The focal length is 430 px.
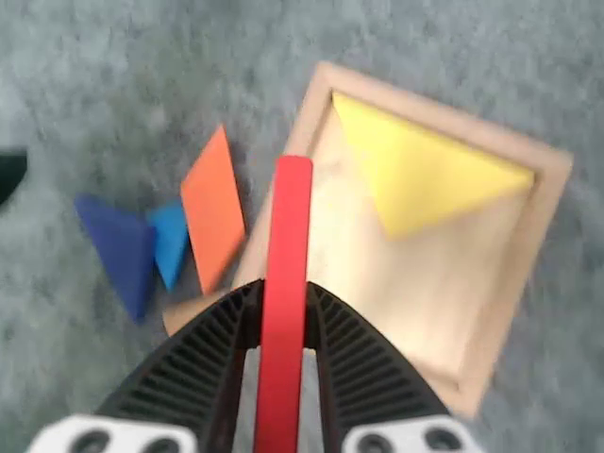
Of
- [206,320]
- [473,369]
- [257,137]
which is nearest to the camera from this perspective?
[206,320]

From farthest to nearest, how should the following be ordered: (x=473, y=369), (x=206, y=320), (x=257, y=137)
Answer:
1. (x=257, y=137)
2. (x=473, y=369)
3. (x=206, y=320)

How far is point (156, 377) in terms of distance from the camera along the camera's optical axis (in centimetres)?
8.8

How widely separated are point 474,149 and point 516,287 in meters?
0.066

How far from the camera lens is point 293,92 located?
21.8 cm

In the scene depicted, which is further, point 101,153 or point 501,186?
point 101,153

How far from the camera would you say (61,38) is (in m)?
0.235

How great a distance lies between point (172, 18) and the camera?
226 mm

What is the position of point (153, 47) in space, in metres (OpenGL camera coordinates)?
(-0.076, 0.092, -0.228)

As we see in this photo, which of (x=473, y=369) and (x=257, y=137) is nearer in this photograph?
(x=473, y=369)

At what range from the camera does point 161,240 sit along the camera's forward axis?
21.4cm

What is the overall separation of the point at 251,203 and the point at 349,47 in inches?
3.62

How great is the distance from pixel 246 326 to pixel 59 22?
8.56 inches

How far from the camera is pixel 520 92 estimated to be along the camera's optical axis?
0.673ft

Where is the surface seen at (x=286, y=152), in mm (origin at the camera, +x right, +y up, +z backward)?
(-5, 34, -210)

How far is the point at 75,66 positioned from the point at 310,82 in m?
0.129

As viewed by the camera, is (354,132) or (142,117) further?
(142,117)

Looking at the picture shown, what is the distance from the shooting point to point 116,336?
0.226 metres

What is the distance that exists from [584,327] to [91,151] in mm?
264

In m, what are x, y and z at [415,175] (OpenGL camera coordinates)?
(0.056, 0.022, -0.202)

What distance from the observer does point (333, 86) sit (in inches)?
8.13

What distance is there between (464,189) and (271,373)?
0.453 feet

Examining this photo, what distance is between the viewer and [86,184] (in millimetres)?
234
